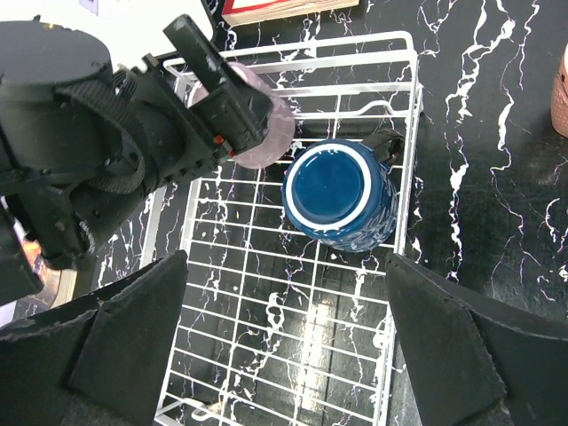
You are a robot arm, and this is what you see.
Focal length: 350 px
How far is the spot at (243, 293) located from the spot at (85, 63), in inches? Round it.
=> ~13 in
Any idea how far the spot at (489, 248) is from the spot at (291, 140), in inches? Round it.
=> It's about 9 in.
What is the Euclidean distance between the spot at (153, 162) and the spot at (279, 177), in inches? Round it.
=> That's roughly 9 in.
